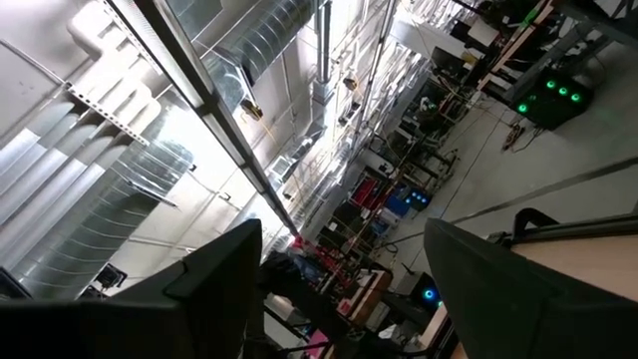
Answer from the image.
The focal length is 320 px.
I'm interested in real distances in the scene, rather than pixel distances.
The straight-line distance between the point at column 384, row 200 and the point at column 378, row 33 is 2.8 m.
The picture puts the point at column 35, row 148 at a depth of 1.7 m.
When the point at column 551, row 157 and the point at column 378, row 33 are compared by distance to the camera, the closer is the point at column 551, row 157.
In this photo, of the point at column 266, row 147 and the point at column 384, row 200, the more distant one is the point at column 384, row 200.
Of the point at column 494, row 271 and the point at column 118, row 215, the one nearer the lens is the point at column 494, row 271.
